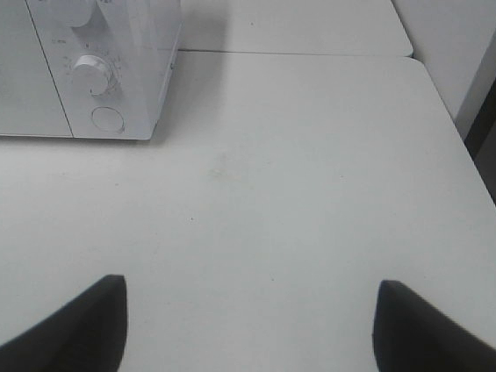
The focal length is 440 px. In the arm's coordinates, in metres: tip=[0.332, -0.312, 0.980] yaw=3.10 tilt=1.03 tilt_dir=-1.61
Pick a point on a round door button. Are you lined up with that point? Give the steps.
Round door button: pixel (108, 120)
Spot straight below the gripper: below the image
Error right in the image: about -0.159 m
Error up in the image: about 0.328 m
Image right, in the arm's axes = (cos(yaw), sin(yaw)) = (cos(3.10), sin(3.10)) = (-0.999, 0.042)
Image up, in the arm's axes = (-sin(yaw), cos(yaw)) = (-0.042, -0.999)
Move = error right * image right + error up * image up = -0.159 * (-0.999, 0.042) + 0.328 * (-0.042, -0.999) = (0.145, -0.334) m
Goal = tip + move = (0.332, -0.312) + (0.145, -0.334) = (0.477, -0.646) m
Length of the move = sqrt(0.145^2 + (-0.334)^2) = 0.364 m
Lined up (within 0.02 m)? 0.364 >= 0.02, so no
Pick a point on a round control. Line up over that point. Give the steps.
Round control: pixel (92, 74)
Spot straight below the gripper: below the image
Error right in the image: about -0.156 m
Error up in the image: about 0.319 m
Image right, in the arm's axes = (cos(yaw), sin(yaw)) = (cos(3.10), sin(3.10)) = (-0.999, 0.042)
Image up, in the arm's axes = (-sin(yaw), cos(yaw)) = (-0.042, -0.999)
Move = error right * image right + error up * image up = -0.156 * (-0.999, 0.042) + 0.319 * (-0.042, -0.999) = (0.142, -0.325) m
Goal = tip + move = (0.332, -0.312) + (0.142, -0.325) = (0.474, -0.637) m
Length of the move = sqrt(0.142^2 + (-0.325)^2) = 0.355 m
Lined up to begin with (within 0.02 m)? 0.355 >= 0.02, so no
